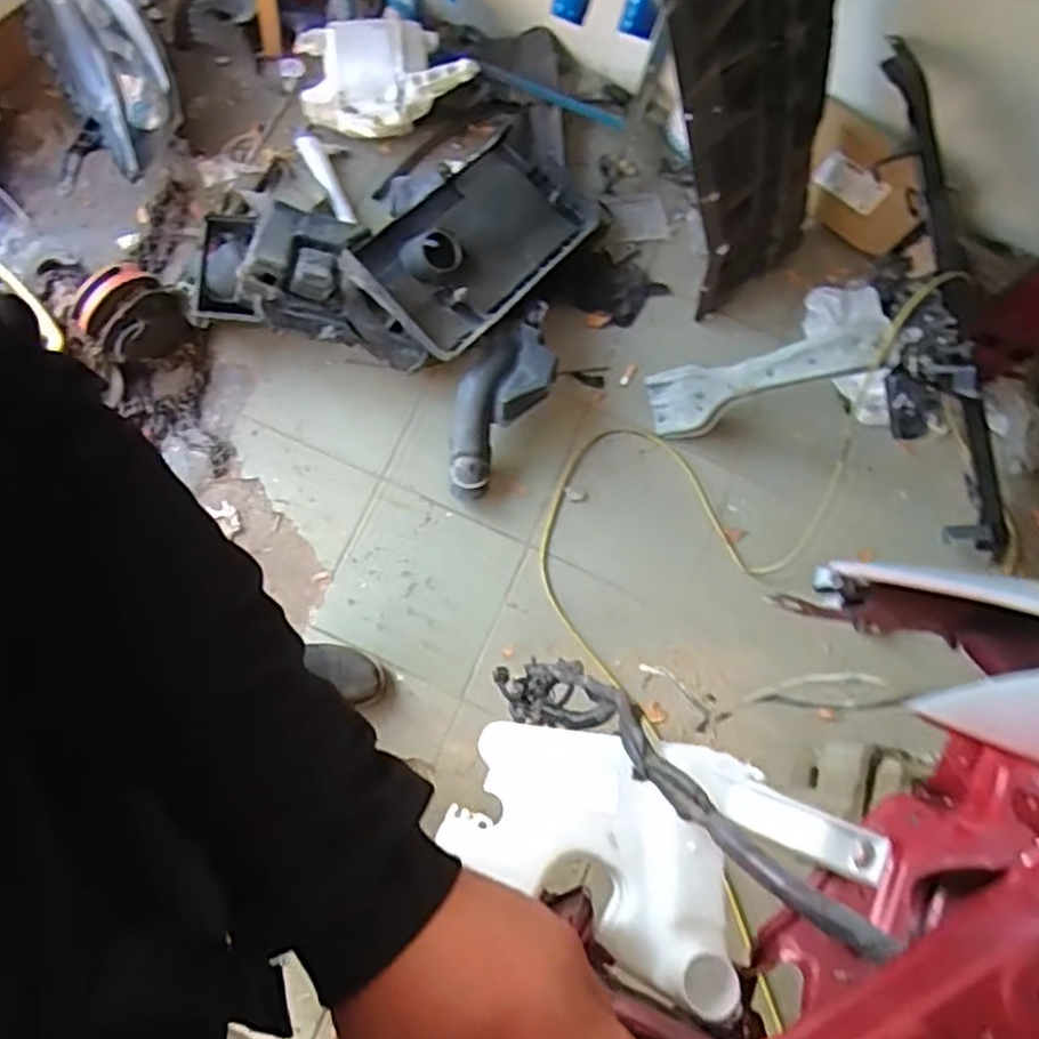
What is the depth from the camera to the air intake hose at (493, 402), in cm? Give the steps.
Edge pixels: (547, 308), (448, 465)
Real span parallel to the image plane ≈ 34.6 cm
Apparent span = √((547 − 448)² + (465 − 308)²) = 186 px
Focal length ≈ 780 px
Depth = focal length × real span ÷ apparent span = 780 × 34.6 ÷ 186 = 145.1 cm
